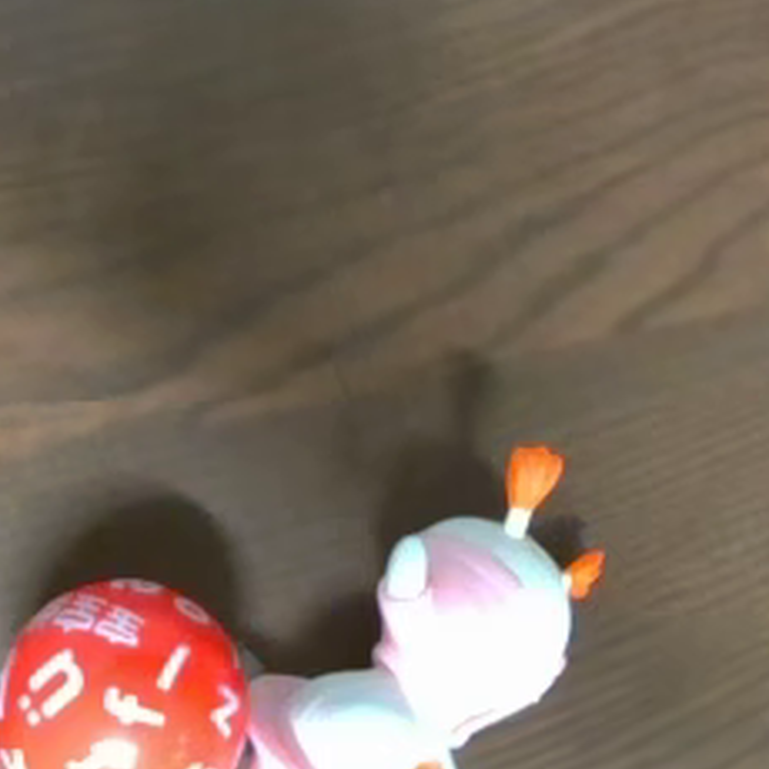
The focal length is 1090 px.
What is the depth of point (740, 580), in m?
0.359
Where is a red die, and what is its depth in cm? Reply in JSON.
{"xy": [118, 717], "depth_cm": 24.6}
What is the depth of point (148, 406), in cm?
32.8
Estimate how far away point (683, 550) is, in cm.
35.7
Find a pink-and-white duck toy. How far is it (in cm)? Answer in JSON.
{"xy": [356, 730], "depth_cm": 27.6}
